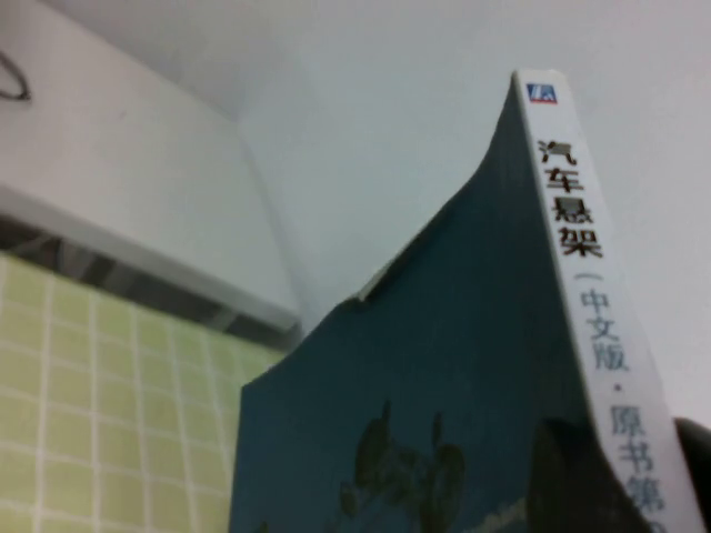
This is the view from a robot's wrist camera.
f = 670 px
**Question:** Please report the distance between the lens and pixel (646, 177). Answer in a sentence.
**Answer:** It's roughly 58.3 centimeters from the lens.

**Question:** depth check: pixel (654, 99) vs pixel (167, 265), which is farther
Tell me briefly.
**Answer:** pixel (167, 265)

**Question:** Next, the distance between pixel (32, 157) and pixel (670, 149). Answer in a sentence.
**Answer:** They're about 62.6 centimeters apart.

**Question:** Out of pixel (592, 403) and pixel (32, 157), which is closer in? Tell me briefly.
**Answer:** Should be pixel (592, 403).

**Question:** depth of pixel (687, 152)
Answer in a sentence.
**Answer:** I'd say 56.3 centimeters.

